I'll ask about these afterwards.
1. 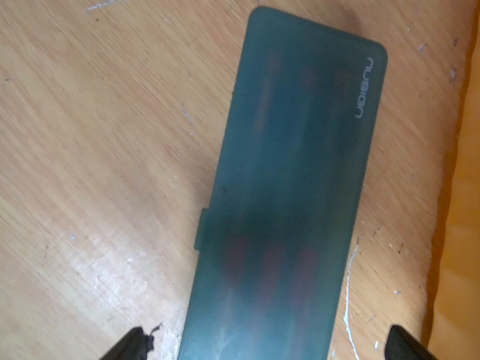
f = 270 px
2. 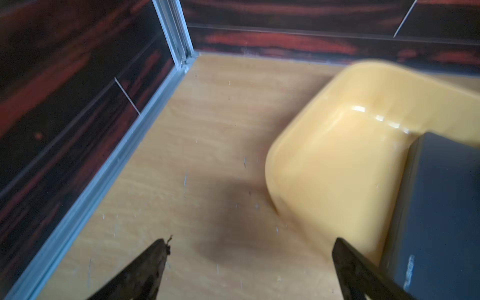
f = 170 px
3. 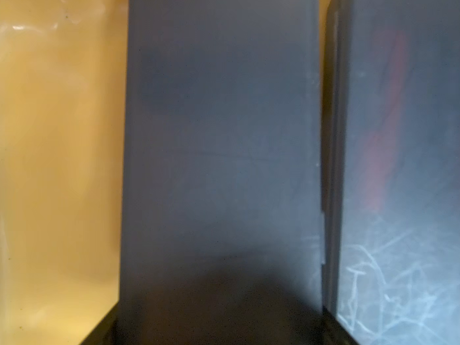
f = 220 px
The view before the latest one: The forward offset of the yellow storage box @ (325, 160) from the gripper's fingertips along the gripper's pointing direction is 13.2 cm.
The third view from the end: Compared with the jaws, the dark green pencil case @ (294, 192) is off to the right.
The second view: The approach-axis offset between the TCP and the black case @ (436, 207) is 6.4 cm.
